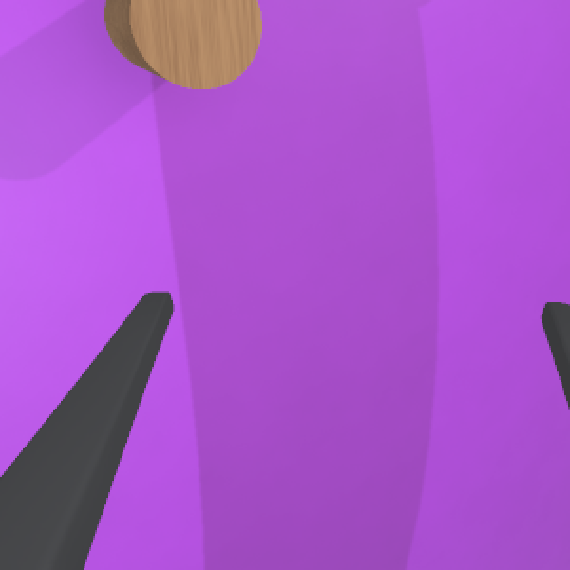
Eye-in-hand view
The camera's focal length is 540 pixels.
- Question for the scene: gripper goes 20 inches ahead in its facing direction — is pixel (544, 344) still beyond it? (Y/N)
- N
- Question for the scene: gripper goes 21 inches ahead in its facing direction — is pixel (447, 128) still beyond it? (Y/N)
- N
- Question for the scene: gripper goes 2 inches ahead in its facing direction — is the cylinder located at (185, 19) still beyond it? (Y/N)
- Y
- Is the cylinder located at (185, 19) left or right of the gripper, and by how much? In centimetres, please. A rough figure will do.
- Left 6 centimetres
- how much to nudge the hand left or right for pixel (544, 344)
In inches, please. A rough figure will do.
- Right 7 inches
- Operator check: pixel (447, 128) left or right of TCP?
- Right
